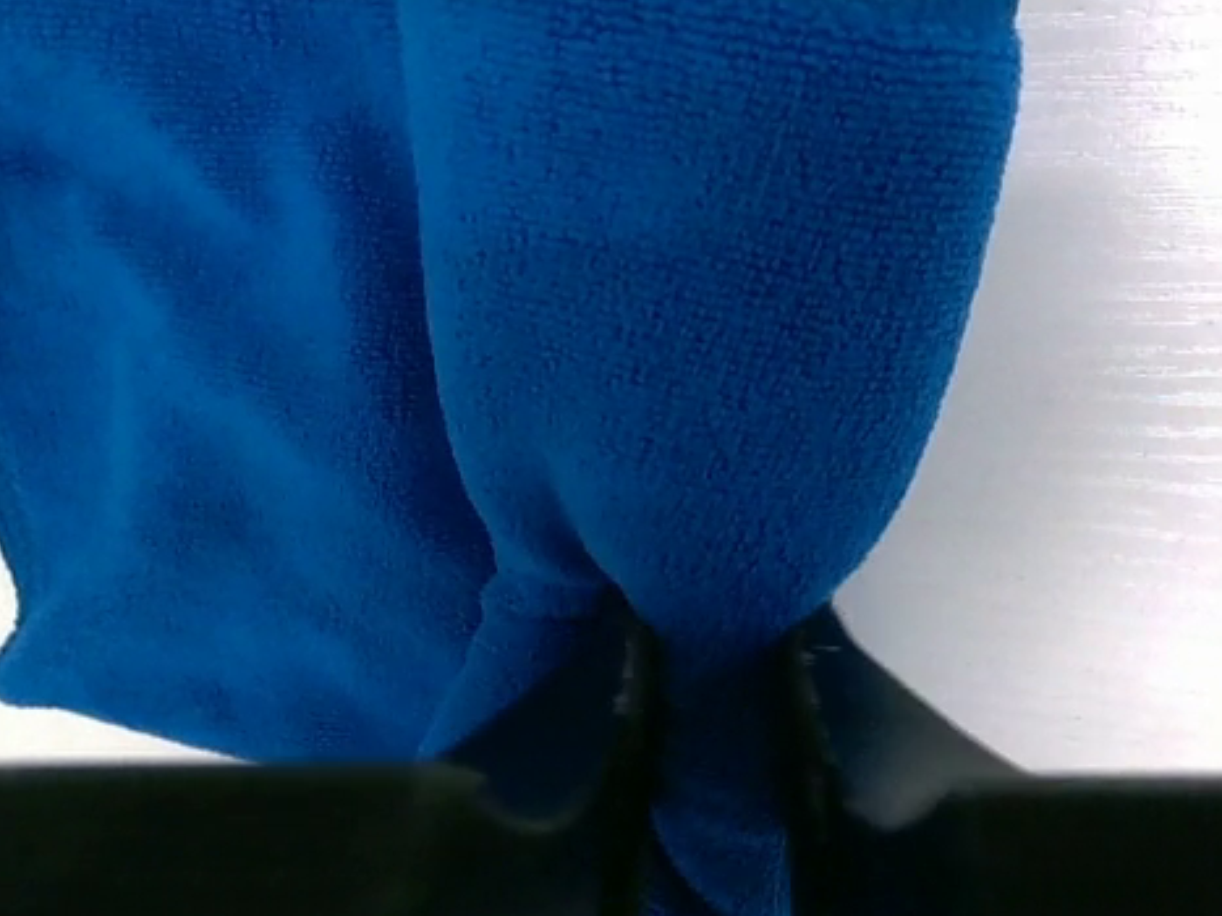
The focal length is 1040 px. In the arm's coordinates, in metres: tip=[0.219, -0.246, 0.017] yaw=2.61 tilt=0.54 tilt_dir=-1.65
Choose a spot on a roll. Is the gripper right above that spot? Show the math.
Roll: pixel (679, 226)
Where the gripper would land: (735, 529)
Error right in the image ≈ 0.003 m
Error up in the image ≈ 0.054 m
Image right, in the arm's axes = (cos(yaw), sin(yaw)) = (cos(2.61), sin(2.61)) = (-0.862, 0.507)
Image up, in the arm's axes = (-sin(yaw), cos(yaw)) = (-0.507, -0.862)
Move = error right × image right + error up × image up = 0.003 × (-0.862, 0.507) + 0.054 × (-0.507, -0.862) = (-0.030, -0.045) m
Goal = tip + move = (0.219, -0.246) + (-0.030, -0.045) = (0.189, -0.291) m
Distance to move = √((-0.030)² + (-0.045)²) = 0.054 m
Lined up (within 0.02 m)? 0.054 ≥ 0.02, so no
